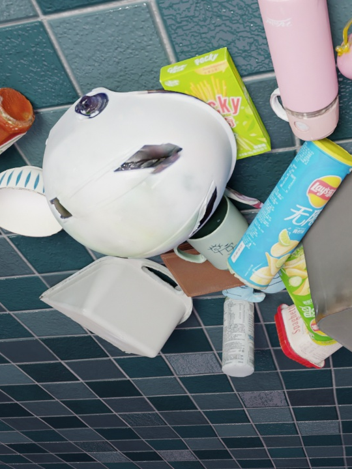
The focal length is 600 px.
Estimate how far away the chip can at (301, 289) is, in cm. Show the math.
Edge pixels: (293, 251), (324, 345)
Physical span parallel to the image plane ≈ 15.8 cm
Apparent span = √((324 - 293)² + (345 - 251)²) = 99 px
Depth = focal length × physical span / apparent span = 600 × 15.8 / 99 = 95.8 cm
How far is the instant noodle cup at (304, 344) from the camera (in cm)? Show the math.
Edge pixels: (277, 308), (332, 354)
Physical span parallel to the image plane ≈ 13.3 cm
Apparent span = √((332 - 277)² + (354 - 308)²) = 72 px
Depth = focal length × physical span / apparent span = 600 × 13.3 / 72 = 110.8 cm
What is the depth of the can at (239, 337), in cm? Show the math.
Edge pixels: (238, 299), (238, 377)
Physical span parallel to the image plane ≈ 14.3 cm
Apparent span = 377 - 299 = 78 px
Depth = focal length × physical span / apparent span = 600 × 14.3 / 78 = 110.0 cm
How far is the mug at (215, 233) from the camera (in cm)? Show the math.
Edge pixels: (232, 202), (180, 258)
Physical span parallel to the image plane ≈ 11.2 cm
Apparent span = √((232 - 180)² + (258 - 202)²) = 76 px
Depth = focal length × physical span / apparent span = 600 × 11.2 / 76 = 88.4 cm
